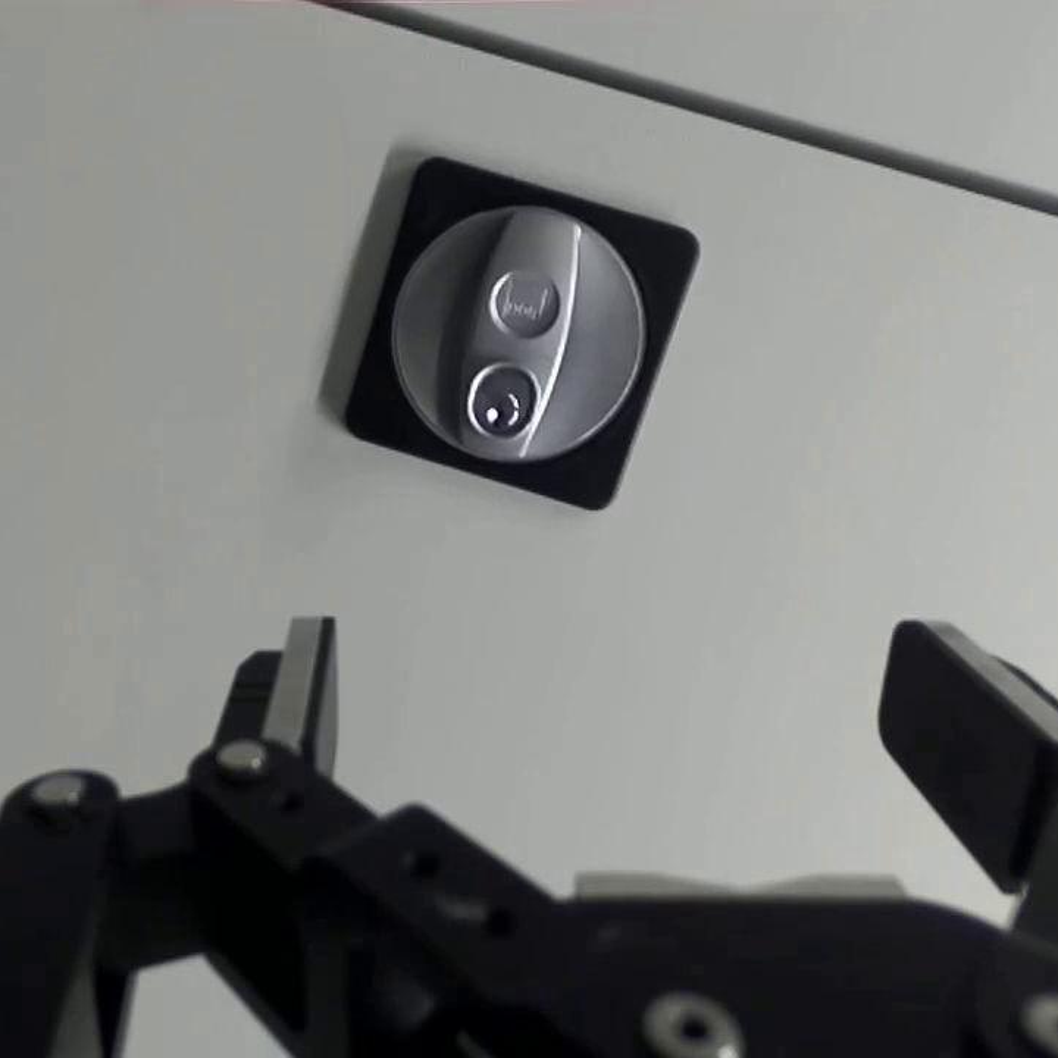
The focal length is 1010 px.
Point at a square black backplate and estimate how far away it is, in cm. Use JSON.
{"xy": [457, 188], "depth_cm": 29.5}
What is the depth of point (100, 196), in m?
0.309
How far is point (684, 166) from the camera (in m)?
0.294
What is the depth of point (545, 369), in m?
0.290
